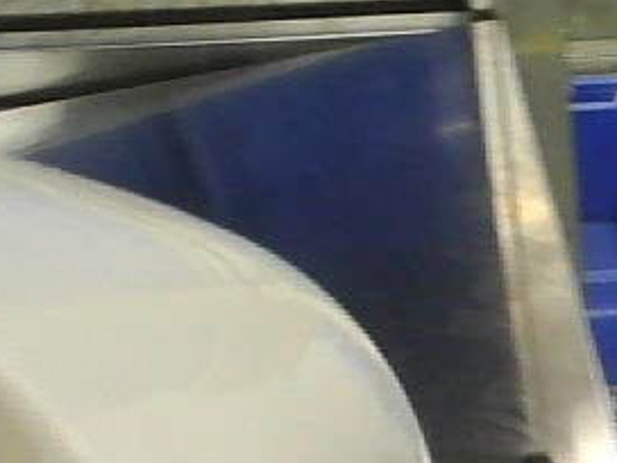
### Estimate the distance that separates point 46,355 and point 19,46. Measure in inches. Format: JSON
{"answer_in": 29.6}

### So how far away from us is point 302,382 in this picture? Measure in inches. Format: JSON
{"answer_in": 4.2}

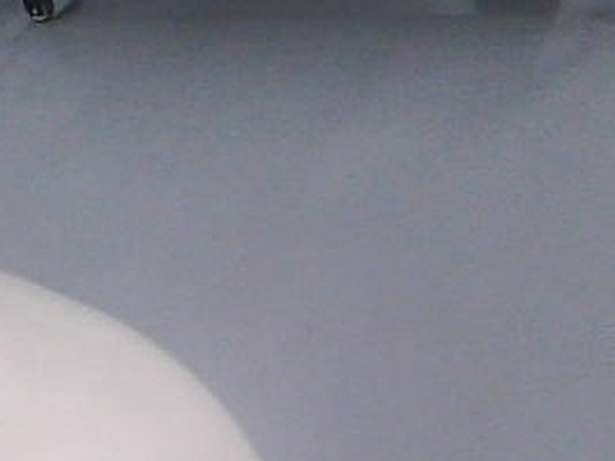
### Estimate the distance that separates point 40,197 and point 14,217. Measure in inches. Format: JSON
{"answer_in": 2.7}

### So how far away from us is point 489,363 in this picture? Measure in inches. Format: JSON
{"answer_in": 61.3}

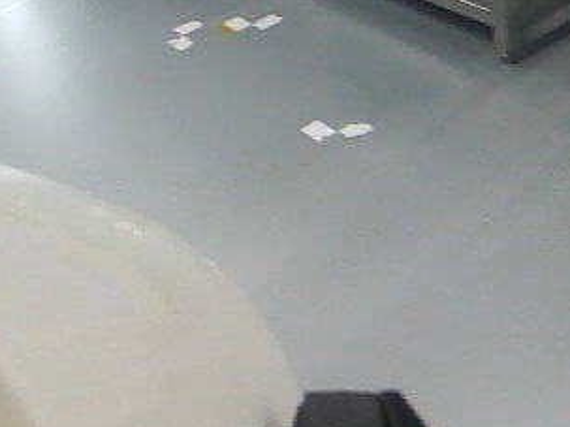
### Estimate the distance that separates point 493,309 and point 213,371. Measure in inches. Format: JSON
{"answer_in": 53.9}

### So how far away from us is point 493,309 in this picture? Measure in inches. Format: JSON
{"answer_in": 56.9}

